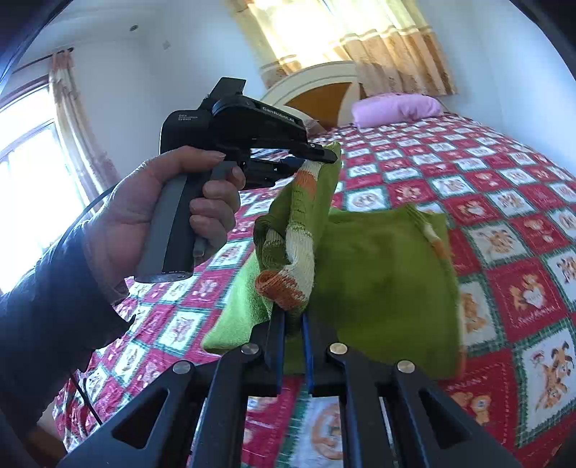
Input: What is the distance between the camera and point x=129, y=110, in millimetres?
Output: The camera is 1306 millimetres from point x=129, y=110.
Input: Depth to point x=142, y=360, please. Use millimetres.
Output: It's about 263 millimetres away.
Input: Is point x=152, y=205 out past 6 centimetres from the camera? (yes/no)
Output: Yes
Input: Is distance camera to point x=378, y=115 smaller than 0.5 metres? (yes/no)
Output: No
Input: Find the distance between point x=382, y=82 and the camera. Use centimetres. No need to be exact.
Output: Close to 118 centimetres.
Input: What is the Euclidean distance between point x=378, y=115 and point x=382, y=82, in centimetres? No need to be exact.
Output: Around 56 centimetres.
